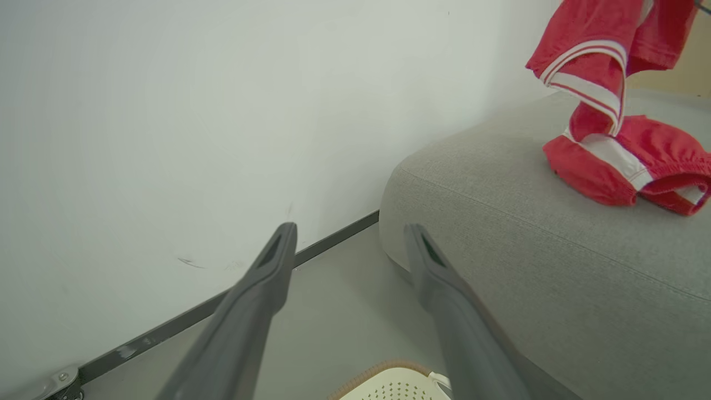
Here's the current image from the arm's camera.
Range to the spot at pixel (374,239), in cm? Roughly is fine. 90
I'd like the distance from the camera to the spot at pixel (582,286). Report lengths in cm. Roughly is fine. 34
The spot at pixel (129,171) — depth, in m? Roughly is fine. 0.50
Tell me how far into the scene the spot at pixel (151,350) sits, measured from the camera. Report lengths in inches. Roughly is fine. 25
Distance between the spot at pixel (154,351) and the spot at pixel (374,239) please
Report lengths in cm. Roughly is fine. 65
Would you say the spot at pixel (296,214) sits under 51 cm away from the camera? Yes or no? no
